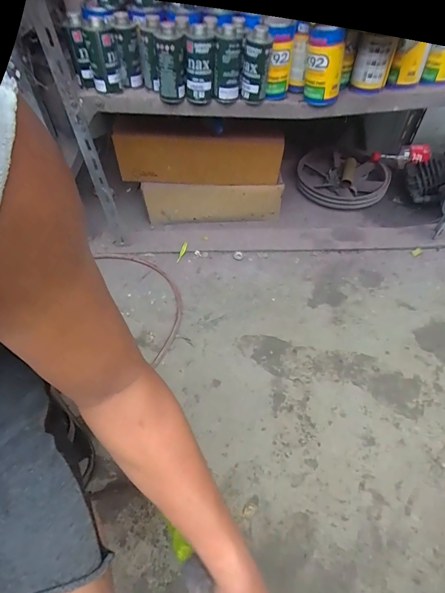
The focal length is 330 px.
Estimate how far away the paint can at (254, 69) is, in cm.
65.2
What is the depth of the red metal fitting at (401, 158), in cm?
119.1
